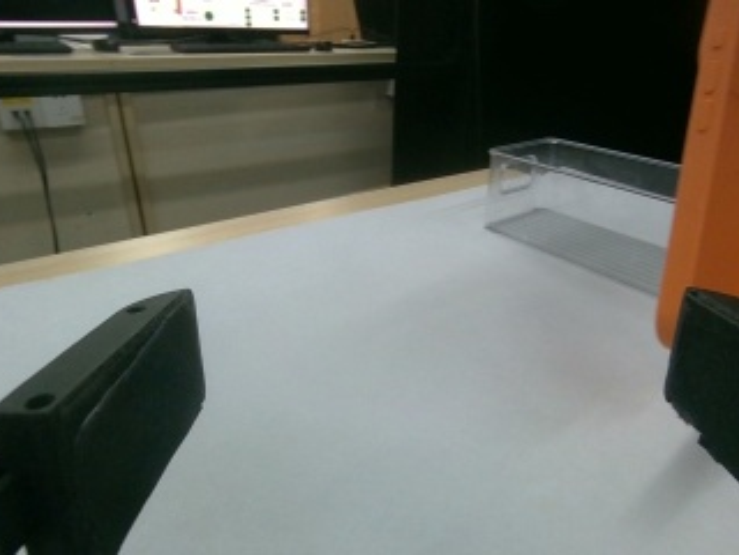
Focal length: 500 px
The camera sees the tray at <587, 195> at a depth of 14.8 inches.
From where the picture was taken, the case at <737, 174> is about 8.3 inches away.
From the lens, the surface at <84, 56> is about 53.1 inches away.
From the camera, the surface at <576, 38> is more distant than the surface at <146, 410> by 44.3 inches.
Measured in 3D, the distance from the tray at <587, 195> to the surface at <146, 410> is 14.6 inches.
In this photo, of the surface at <613, 204> and the surface at <728, 248>, the one closer to the camera is the surface at <728, 248>.
The surface at <324, 146> is at a depth of 69.6 inches.
